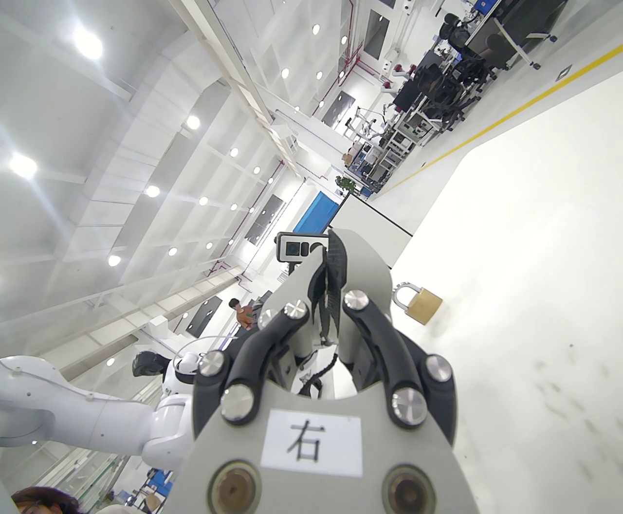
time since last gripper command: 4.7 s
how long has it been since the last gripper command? 4.7 seconds
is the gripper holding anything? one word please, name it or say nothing nothing
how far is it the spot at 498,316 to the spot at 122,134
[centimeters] around 441.8 centimeters
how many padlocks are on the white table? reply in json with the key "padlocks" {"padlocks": 1}
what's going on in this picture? a robot gripper is over a white table with a brass-colored padlock on it, in a big bright workspace with other robot arms and equipment around.
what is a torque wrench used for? tightening bolts to a set torque
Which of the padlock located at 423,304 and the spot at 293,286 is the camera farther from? the padlock located at 423,304
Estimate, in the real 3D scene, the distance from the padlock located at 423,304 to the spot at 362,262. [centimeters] around 28.0 centimeters
